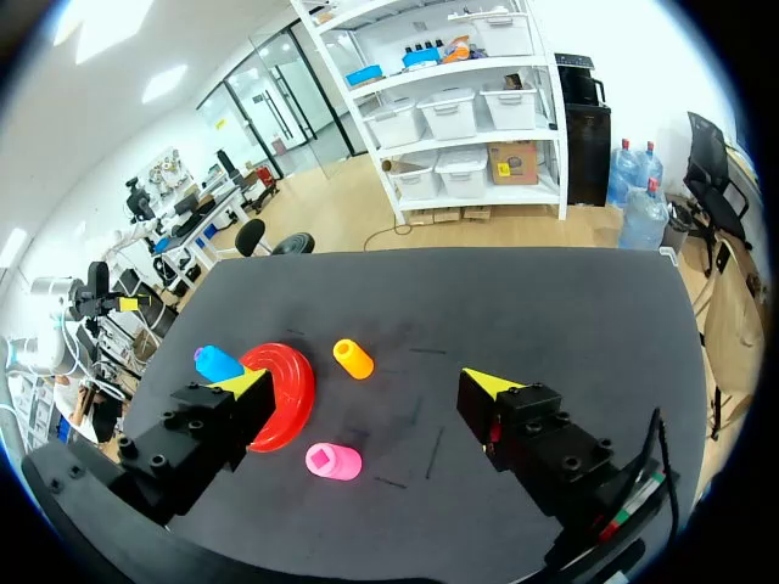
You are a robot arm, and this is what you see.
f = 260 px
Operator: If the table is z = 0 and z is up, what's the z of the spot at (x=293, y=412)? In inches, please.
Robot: Its height is 0.9 in.
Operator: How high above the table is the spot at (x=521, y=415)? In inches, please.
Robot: It's 7.5 in up.
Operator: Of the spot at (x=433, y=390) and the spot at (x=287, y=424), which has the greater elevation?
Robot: The spot at (x=287, y=424) is higher.
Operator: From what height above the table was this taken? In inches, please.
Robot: The camera is at 10.8 in.
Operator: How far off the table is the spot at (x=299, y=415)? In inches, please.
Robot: Its height is 0.7 in.
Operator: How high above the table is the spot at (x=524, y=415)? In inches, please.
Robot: It's 7.5 in up.
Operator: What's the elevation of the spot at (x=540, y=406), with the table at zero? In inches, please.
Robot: It's 7.4 in up.
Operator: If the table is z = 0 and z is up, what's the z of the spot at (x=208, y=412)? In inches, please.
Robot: Its height is 8.9 in.
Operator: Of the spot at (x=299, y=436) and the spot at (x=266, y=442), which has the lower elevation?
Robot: It's the spot at (x=299, y=436).
